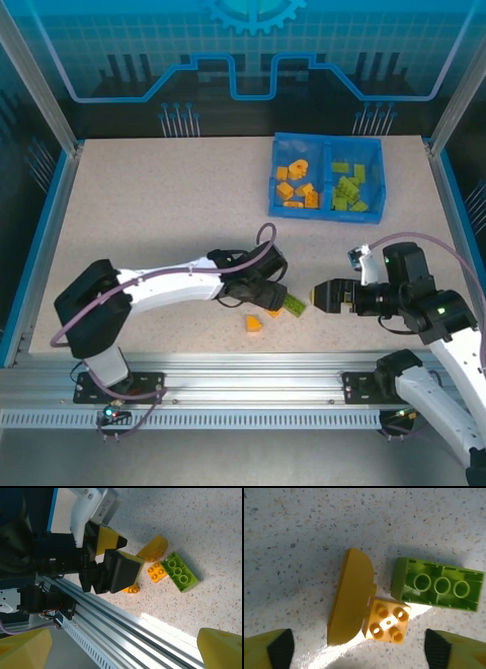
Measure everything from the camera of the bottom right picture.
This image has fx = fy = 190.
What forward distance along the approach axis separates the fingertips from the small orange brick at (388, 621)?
about 44 millimetres
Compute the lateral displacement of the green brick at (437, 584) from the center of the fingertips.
right by 59 millimetres
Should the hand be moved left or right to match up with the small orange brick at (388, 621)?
right
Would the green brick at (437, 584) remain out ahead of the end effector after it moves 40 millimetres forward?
yep
